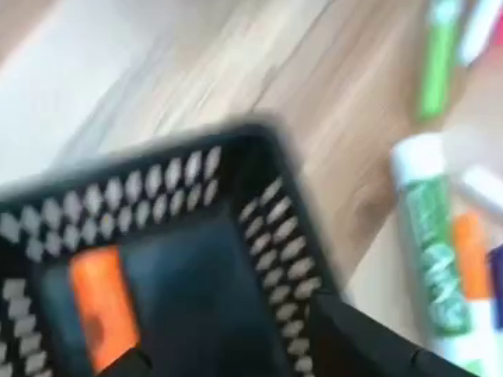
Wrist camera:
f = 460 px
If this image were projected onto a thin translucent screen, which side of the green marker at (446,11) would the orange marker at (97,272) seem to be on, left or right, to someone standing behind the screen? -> right
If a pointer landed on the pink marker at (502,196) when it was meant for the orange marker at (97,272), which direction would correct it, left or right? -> left
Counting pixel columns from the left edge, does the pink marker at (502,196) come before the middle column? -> no
